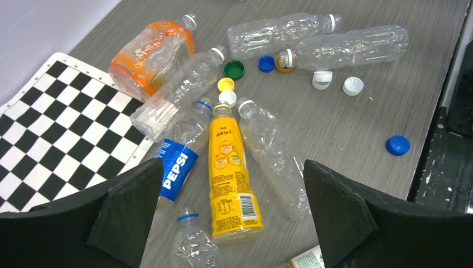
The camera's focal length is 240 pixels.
Q1. If a tape measure were stretched from the white cap seen at 353,85 to the bottle seen at 260,37, which way would it unroll in the image, left or right? Format: JSON
A1. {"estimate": "left"}

Q2. Tapping the white cap seen at 353,85 on its left side as the camera sees it: will that move the white cap seen at 353,85 away from the bottle seen at 260,37? Format: JSON
A2. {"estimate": "yes"}

Q3. If you index the photo as a matrix with rows counted from the top, does the bottle seen at 260,37 sit in an earlier row than the blue cap seen at 398,144? Format: JSON
A3. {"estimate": "yes"}

